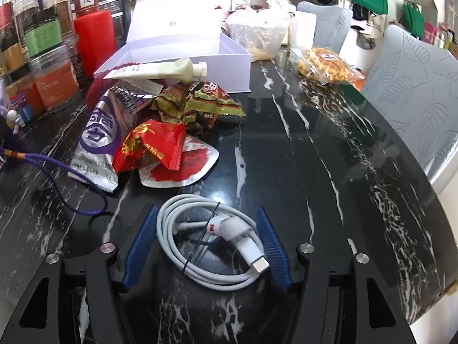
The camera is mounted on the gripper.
**Question:** If the photo were rotated a quarter turn counterclockwise, would the red pouch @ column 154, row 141 end up nearer the bottom or top?
**Answer:** Bottom

**Question:** Panning which way, right or left, would carry the red pouch out of view before it ever reaches the centre?
**Answer:** Right

